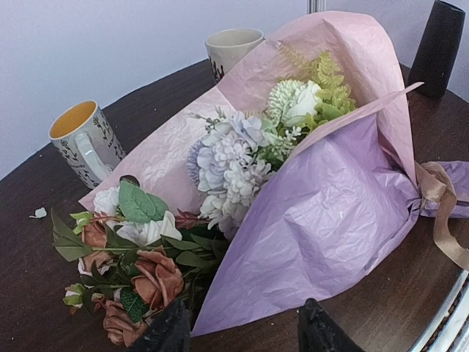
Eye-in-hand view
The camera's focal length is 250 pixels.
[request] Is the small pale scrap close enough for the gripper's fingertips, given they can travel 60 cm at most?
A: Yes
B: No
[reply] A
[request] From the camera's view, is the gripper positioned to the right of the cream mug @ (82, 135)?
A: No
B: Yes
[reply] B
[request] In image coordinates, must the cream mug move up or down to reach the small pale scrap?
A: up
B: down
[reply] B
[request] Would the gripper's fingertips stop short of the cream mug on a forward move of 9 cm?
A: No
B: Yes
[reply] B
